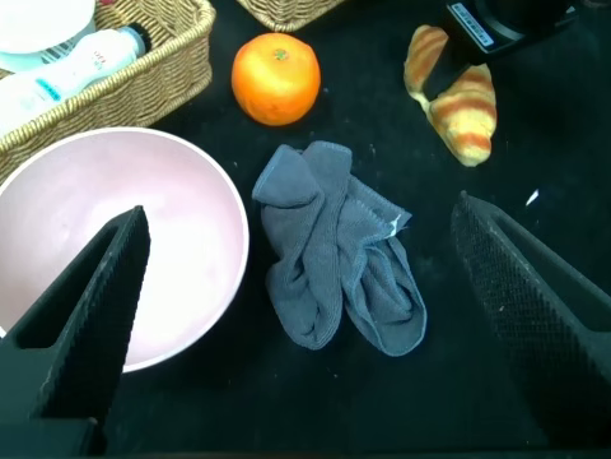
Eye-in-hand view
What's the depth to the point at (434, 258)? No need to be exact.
33 cm

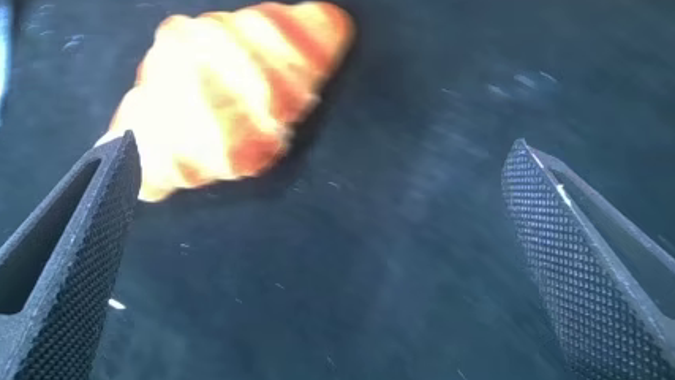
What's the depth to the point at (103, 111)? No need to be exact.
28 cm

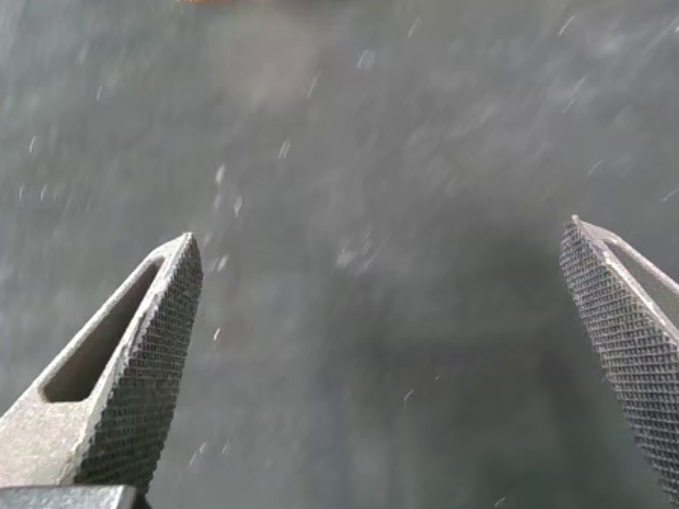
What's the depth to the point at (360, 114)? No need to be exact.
29 cm

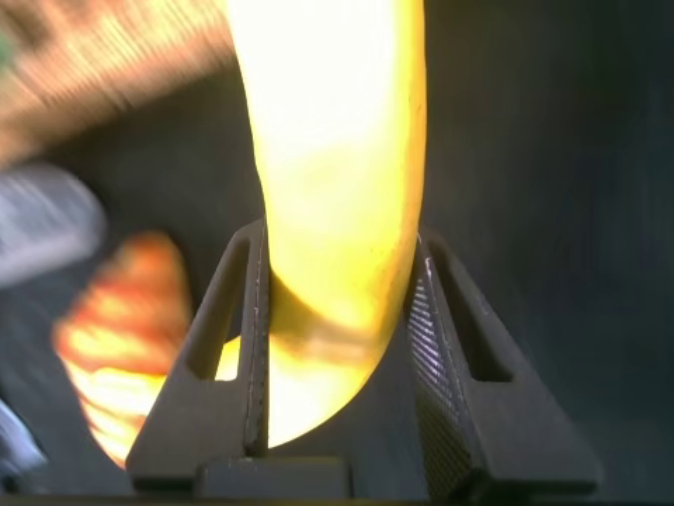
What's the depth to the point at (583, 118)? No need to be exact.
22 cm

